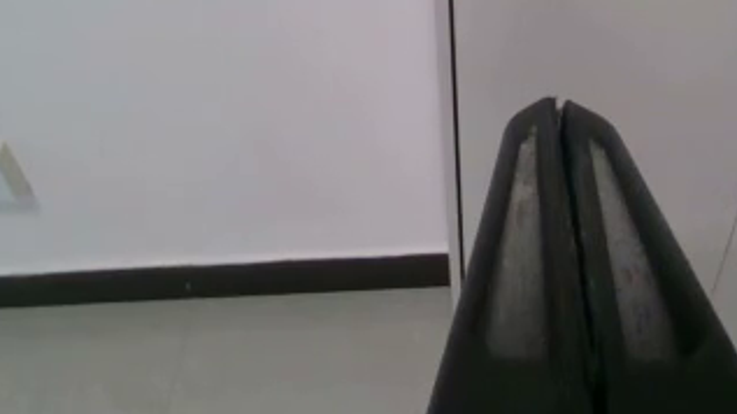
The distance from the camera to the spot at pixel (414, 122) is 1052mm.
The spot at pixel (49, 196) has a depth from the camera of 1191mm.
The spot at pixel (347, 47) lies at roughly 968mm from the camera.
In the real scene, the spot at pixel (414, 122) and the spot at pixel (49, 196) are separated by 544mm, point to point.
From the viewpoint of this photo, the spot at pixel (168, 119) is 1073mm away.
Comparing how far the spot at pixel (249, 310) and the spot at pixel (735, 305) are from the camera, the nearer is the spot at pixel (735, 305).
